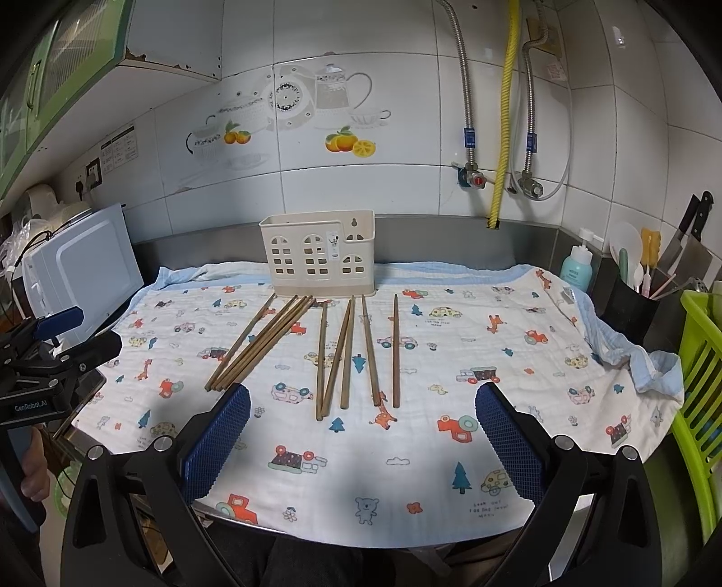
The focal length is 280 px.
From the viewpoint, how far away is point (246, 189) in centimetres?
53.8

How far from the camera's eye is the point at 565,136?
41.1cm

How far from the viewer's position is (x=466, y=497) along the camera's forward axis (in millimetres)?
194

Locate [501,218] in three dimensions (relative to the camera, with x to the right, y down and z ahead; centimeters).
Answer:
(31.5, -19.7, 54.0)

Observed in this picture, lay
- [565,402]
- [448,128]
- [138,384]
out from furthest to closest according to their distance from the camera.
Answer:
[448,128]
[138,384]
[565,402]

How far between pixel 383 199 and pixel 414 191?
0.07 metres

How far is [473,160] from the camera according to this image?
45.4 centimetres

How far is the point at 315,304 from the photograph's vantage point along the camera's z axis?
484 mm

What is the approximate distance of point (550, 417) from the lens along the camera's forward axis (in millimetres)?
251

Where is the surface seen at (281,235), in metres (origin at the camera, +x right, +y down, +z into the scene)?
(-0.131, -0.120, 0.440)

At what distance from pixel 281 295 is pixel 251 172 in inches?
11.12

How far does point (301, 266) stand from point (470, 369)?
0.32 metres

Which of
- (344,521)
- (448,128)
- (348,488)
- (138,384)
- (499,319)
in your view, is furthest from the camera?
(448,128)

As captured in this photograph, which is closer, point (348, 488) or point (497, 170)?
point (348, 488)

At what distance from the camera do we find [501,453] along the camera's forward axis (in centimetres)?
8.0

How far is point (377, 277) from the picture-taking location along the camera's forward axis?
0.56m

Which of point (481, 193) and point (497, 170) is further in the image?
point (481, 193)

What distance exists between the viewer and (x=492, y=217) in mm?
528

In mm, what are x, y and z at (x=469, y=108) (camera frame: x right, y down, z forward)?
(204, -373, 393)

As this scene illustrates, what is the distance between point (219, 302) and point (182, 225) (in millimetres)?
274

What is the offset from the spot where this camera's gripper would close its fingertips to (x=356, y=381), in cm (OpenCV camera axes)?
(-0.5, 5.3, 20.1)

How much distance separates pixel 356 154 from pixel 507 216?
358mm

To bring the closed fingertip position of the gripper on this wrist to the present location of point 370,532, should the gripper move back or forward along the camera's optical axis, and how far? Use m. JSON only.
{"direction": "forward", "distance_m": 0.047}

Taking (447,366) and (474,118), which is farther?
(474,118)

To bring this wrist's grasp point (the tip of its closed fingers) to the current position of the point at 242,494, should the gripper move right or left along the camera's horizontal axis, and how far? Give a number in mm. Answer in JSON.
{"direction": "left", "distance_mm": 113}

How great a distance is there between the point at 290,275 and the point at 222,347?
176 mm

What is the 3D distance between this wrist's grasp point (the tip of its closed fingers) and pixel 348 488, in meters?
0.15
